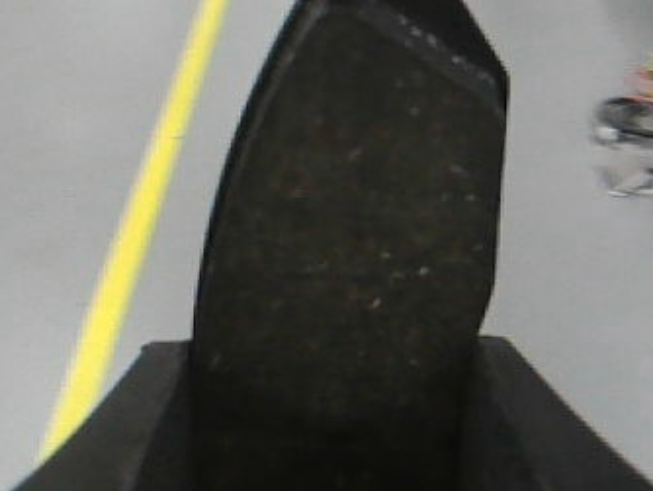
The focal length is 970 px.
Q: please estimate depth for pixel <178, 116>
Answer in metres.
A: 2.174 metres
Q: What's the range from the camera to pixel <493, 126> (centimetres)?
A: 11.4 centimetres
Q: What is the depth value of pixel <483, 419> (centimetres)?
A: 10.7 centimetres
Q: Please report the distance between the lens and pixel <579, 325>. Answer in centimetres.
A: 161.6 centimetres
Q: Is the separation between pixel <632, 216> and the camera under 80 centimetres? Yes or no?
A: no
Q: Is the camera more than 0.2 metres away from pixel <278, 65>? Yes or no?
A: no
